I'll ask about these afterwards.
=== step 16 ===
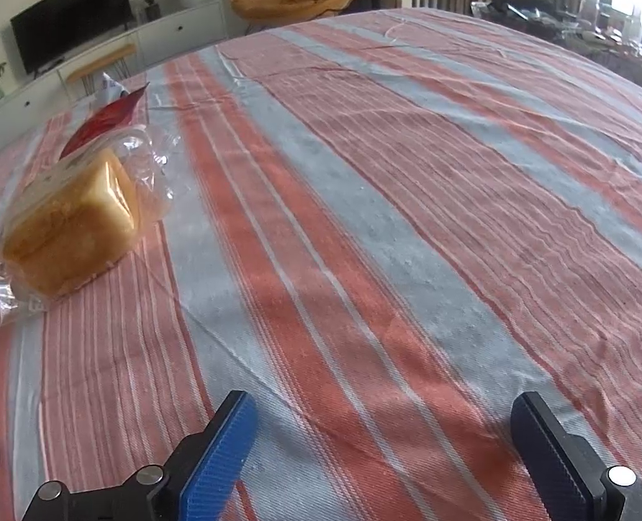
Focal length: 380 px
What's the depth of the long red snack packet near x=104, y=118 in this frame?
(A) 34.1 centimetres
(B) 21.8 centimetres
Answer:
(B)
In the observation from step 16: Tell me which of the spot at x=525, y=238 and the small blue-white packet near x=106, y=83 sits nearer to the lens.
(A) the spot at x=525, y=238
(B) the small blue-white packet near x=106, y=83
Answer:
(A)
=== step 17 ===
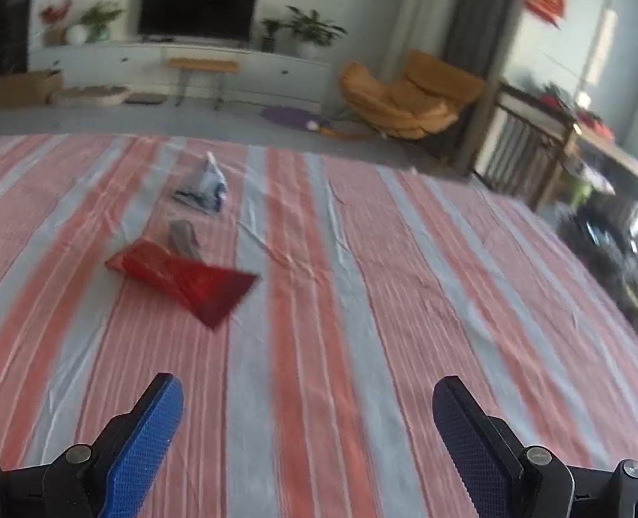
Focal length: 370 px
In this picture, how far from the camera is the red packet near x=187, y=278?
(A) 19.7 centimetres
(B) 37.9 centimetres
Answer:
(A)
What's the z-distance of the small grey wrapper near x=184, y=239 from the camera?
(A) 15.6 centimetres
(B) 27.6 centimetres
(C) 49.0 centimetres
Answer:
(B)
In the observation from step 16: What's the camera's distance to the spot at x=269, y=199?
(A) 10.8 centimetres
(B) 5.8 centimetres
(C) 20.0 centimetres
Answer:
(C)
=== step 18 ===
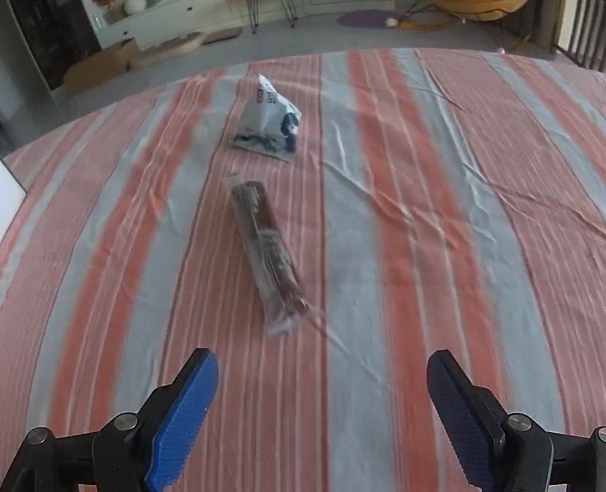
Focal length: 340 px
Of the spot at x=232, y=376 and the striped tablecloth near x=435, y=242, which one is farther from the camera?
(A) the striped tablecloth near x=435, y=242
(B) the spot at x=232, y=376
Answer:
(A)
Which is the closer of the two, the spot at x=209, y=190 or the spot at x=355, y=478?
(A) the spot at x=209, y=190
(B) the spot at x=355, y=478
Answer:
(B)
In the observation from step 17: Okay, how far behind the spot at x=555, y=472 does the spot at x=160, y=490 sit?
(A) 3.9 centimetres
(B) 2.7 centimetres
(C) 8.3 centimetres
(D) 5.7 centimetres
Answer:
(C)
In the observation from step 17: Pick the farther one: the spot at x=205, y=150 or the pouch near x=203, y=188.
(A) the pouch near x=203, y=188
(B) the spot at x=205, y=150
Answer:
(B)
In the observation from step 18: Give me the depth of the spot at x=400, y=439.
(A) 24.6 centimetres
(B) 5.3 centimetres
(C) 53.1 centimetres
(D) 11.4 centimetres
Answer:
(D)
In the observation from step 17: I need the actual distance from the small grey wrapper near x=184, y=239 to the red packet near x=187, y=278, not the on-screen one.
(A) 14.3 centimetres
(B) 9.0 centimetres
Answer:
(B)
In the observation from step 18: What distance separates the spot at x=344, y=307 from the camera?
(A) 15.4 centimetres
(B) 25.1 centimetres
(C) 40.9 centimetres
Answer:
(A)
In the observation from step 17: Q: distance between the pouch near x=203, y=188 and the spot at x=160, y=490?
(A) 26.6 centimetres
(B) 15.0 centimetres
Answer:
(A)
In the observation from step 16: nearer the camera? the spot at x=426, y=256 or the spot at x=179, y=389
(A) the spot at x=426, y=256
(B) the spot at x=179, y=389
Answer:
(B)
